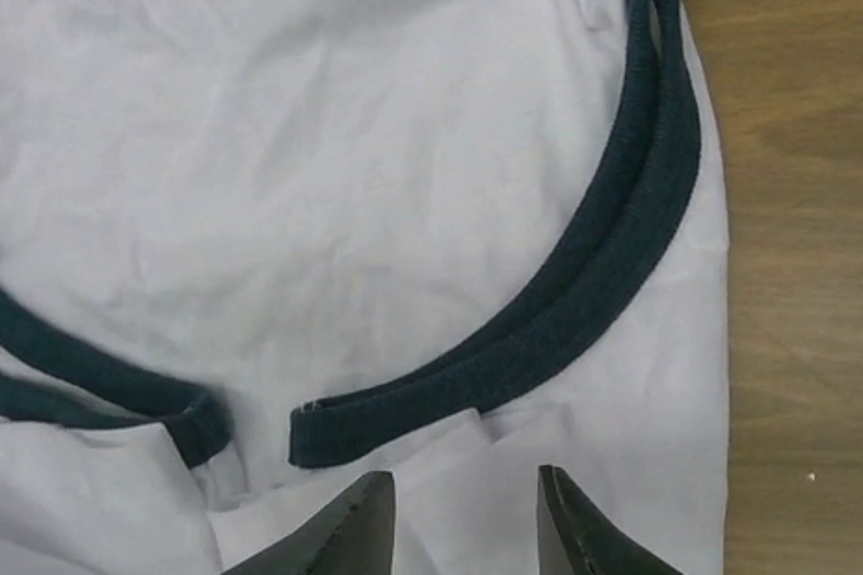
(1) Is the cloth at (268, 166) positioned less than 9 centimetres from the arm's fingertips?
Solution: no
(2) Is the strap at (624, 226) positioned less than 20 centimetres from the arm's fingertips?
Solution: yes
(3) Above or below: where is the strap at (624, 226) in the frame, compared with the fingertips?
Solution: above
